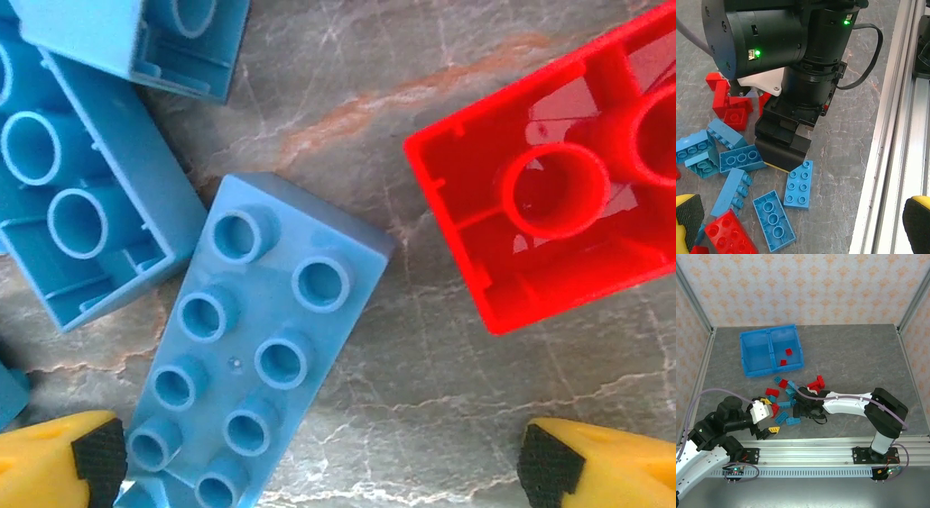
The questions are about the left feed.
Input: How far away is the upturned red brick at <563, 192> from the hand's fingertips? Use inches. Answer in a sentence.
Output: The separation between the fingertips and the upturned red brick at <563, 192> measures 2.6 inches.
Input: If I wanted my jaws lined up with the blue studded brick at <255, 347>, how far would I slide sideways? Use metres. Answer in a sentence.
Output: The left/right displacement of the blue studded brick at <255, 347> relative to the tool tip is 0.012 metres left.
